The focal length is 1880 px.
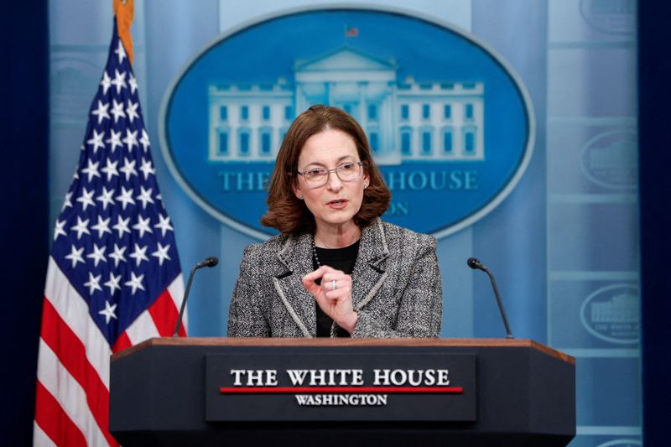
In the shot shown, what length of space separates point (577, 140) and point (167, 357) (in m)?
4.99

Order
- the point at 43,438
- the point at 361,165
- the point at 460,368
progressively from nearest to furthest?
the point at 460,368
the point at 361,165
the point at 43,438

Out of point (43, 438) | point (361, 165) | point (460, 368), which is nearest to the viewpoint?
point (460, 368)

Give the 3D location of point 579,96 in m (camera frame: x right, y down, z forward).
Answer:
(1.11, -0.58, 8.59)

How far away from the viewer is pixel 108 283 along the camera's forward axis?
7828 millimetres

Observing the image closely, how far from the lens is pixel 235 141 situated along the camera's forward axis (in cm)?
860

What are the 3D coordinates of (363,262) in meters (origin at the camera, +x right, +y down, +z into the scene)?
(0.08, 0.10, 5.11)

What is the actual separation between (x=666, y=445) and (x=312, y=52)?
237 centimetres

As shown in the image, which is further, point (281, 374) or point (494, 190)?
point (494, 190)

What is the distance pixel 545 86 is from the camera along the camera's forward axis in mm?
8609

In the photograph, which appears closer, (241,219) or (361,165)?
(361,165)

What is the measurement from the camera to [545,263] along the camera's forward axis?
8.51m

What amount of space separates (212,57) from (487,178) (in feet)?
4.49

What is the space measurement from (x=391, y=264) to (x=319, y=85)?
11.8 ft

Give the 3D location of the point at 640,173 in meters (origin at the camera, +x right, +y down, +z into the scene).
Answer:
(1.34, -0.22, 8.23)

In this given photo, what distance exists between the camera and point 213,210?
8508 mm

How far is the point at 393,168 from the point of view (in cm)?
852

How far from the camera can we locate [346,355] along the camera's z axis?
3.77 m

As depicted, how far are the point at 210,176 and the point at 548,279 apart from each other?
1.61 meters

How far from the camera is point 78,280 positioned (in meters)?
7.81

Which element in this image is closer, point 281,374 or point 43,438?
point 281,374

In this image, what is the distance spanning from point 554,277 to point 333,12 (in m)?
1.58

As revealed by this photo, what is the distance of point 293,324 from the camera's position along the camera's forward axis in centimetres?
499
